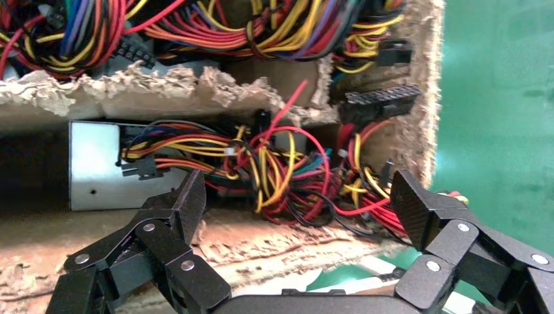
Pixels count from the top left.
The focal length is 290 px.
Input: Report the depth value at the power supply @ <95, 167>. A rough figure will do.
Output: about 19 cm
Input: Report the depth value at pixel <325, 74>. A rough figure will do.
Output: about 17 cm
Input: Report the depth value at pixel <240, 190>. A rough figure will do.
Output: about 19 cm
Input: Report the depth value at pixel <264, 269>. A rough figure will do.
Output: about 13 cm
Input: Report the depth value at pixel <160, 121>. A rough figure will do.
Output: about 18 cm
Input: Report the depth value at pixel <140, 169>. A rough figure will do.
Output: about 19 cm
